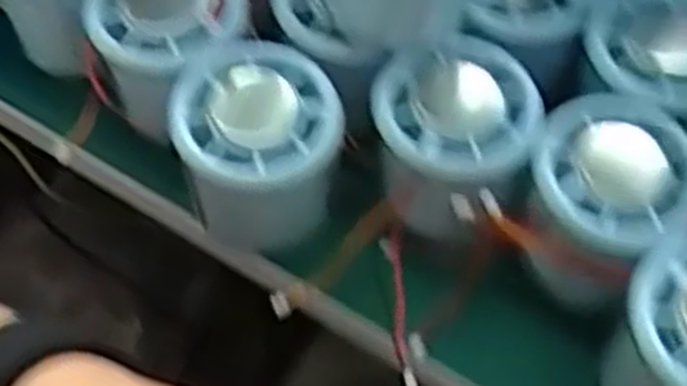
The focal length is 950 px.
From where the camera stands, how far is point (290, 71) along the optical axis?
1.099 ft

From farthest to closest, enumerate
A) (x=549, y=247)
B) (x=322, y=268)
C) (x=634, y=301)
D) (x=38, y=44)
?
(x=38, y=44) > (x=322, y=268) > (x=549, y=247) > (x=634, y=301)

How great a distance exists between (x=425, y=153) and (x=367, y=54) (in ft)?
0.144

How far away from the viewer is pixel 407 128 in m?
0.324

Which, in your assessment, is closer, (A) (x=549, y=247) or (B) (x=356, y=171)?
(A) (x=549, y=247)

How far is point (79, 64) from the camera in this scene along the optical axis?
15.48 inches

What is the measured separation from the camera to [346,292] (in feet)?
1.146

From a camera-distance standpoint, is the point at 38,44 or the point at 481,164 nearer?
the point at 481,164

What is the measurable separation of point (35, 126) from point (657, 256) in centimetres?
25.2

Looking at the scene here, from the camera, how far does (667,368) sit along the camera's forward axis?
0.911 feet

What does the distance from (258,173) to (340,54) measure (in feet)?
0.182

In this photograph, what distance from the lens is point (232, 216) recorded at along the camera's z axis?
0.356m

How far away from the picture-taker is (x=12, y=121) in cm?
41.0

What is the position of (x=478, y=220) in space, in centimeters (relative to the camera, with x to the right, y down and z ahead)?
(4.3, 0.9, 30.2)

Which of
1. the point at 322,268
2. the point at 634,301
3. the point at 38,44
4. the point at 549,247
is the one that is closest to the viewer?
the point at 634,301

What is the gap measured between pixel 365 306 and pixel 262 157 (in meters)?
0.071

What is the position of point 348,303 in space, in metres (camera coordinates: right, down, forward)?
(0.002, 0.040, 0.350)

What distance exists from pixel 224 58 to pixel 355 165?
65mm

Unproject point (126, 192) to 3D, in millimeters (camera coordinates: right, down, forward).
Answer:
(-88, 0, 390)

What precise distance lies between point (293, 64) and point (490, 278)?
105 mm

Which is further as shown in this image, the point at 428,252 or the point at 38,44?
the point at 38,44

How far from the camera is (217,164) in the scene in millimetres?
317

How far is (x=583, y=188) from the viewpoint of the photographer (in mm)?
310
